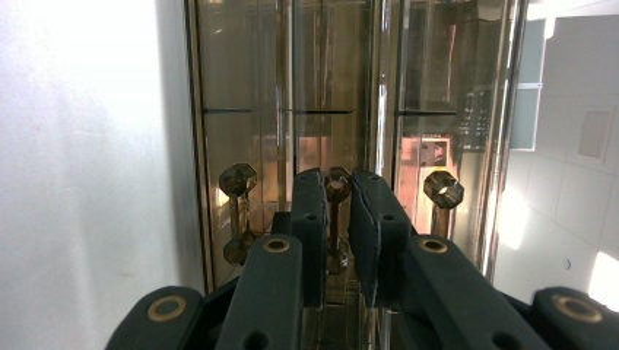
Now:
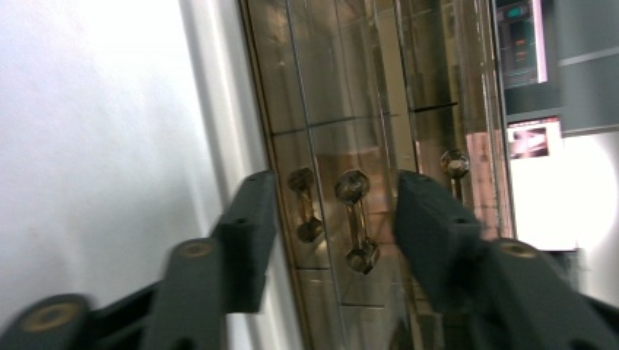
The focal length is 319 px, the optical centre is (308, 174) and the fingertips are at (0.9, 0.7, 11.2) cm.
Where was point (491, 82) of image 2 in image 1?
[499, 91]
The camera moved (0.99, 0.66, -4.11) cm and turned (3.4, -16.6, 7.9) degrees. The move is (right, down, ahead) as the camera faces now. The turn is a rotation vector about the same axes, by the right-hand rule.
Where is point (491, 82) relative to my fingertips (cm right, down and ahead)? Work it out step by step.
Same point in image 1: (499, 91)
Lens distortion: small
With the camera's turn undone = (499, 91) rotated by (-3.4, 16.6, -7.9) degrees = (633, 54)
Parallax in x = 633 - 491 = 142 px
Pixels from centre = 633 - 308 = 325 px
Depth = (focal length × move right - pixels from centre × move ahead) / parallax = (319 × 0.99 - 325 × (-4.11)) / 142 = (315.81 - (-1335.75)) / 142 = 1651.56 / 142 = 11.6 cm
Right of the camera = (x - centre x) × depth / focal length = (491 - 308) × 11.6 / 319 = 6.7 cm
Down from the camera = (y - centre y) × depth / focal length = (82 - 174) × 11.6 / 319 = -3.3 cm
Offset = (right, down, depth) - fingertips = (6.7, -3.3, 11.6) - (0.9, 0.7, 11.2) = (5.8, -4.0, 0.4) cm
Between the fingers? no
